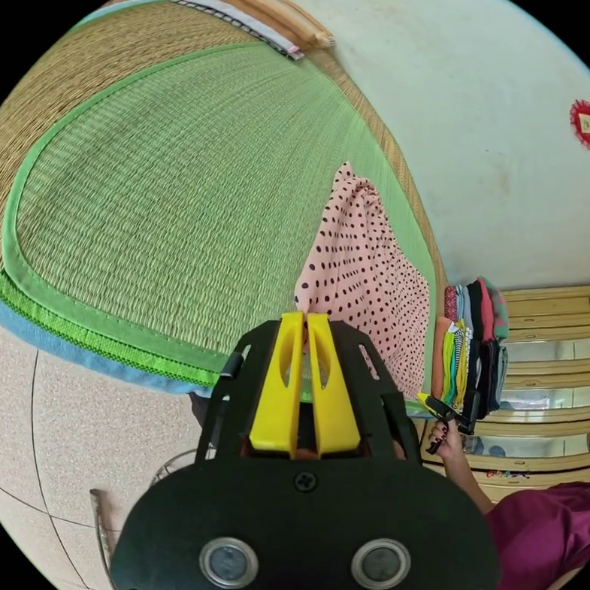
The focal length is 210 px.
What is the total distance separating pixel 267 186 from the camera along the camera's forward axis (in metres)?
0.224

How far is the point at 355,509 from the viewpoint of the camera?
0.107 ft

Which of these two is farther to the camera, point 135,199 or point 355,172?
point 355,172

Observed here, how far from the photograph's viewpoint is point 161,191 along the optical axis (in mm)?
139

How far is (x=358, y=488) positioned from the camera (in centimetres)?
3.8

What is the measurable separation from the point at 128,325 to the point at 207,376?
69 millimetres

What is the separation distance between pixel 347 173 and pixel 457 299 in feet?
4.421

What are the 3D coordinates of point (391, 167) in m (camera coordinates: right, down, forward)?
(0.334, -0.465, 0.640)

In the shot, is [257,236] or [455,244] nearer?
[257,236]

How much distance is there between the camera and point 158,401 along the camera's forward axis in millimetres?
545

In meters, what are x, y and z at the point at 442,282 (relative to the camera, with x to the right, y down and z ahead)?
(0.990, -0.114, 1.229)

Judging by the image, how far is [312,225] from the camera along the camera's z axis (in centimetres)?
27.3

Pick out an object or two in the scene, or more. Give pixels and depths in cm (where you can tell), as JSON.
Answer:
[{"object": "pink shirt", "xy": [370, 278]}, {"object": "green mat", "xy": [145, 203], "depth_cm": 13.0}]

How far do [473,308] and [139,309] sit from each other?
162.4 centimetres

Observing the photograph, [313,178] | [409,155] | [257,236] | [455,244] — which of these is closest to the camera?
[257,236]

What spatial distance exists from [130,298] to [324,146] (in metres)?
0.375

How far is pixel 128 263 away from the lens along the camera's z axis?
118mm

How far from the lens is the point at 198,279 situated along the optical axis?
156 millimetres
